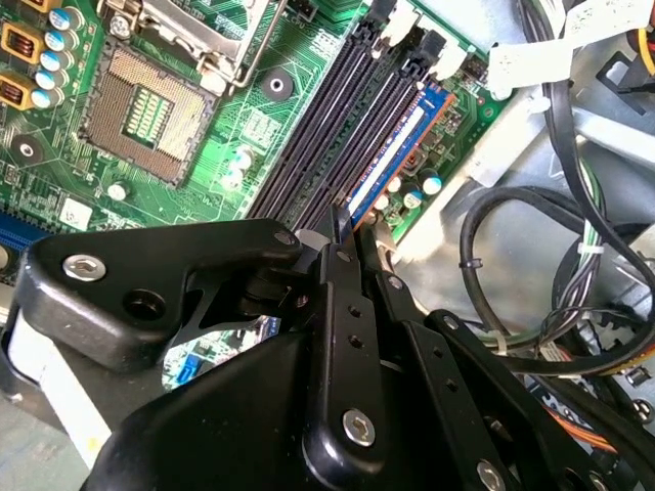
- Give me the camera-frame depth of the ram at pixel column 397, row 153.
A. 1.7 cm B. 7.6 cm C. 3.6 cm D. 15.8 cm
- D
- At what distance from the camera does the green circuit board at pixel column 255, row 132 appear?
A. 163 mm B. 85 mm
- A
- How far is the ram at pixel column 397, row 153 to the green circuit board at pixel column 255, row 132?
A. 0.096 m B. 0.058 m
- B
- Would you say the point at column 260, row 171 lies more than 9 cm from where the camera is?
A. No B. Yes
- B
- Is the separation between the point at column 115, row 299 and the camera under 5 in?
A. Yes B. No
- A
